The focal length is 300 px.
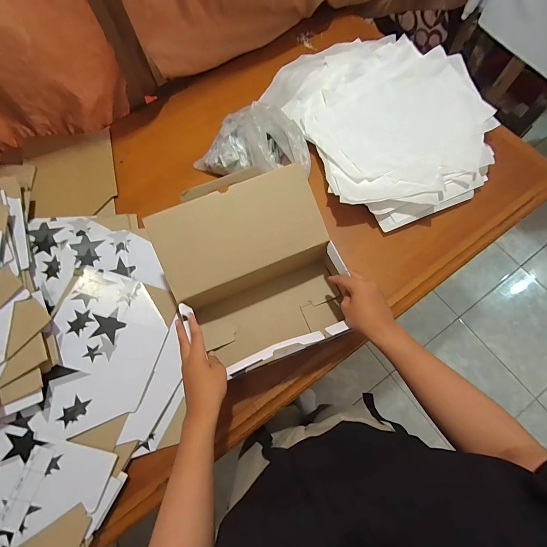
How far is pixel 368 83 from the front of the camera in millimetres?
707

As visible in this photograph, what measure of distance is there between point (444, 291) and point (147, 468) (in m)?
1.303

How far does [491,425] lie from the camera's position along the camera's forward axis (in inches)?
13.40

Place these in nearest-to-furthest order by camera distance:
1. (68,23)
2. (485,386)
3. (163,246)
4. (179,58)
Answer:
(163,246)
(68,23)
(179,58)
(485,386)

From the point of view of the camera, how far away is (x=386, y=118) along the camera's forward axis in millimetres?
690

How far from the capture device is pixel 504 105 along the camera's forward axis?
4.534 ft

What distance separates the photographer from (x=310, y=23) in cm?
84.7

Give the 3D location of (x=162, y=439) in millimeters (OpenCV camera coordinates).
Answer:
(-194, 289, 518)

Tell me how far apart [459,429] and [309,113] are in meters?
0.659

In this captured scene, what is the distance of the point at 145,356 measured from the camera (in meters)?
0.537

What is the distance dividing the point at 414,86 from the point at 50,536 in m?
1.104

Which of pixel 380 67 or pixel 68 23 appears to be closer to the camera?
pixel 68 23

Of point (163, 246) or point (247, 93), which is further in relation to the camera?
point (247, 93)

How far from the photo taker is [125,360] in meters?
0.530

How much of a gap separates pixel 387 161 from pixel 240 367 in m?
0.525

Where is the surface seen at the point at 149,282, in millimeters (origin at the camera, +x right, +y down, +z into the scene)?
(-249, 19, 595)

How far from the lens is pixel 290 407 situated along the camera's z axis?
1.069m

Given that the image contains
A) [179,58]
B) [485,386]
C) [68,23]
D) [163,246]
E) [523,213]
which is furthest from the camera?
[485,386]

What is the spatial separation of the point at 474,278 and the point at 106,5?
5.011 feet

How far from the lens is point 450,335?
1.297 m

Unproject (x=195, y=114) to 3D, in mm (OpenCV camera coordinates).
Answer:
(-207, -420, 781)

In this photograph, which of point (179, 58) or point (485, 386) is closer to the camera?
point (179, 58)

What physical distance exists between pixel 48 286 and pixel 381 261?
25.66 inches
